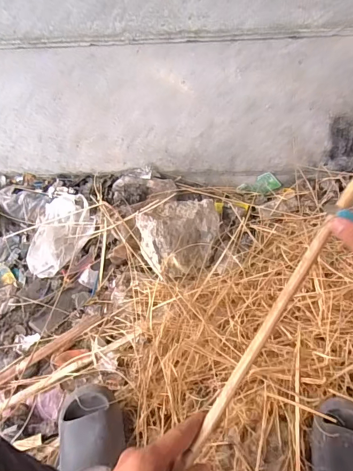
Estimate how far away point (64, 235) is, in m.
1.03
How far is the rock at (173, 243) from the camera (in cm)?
97.4
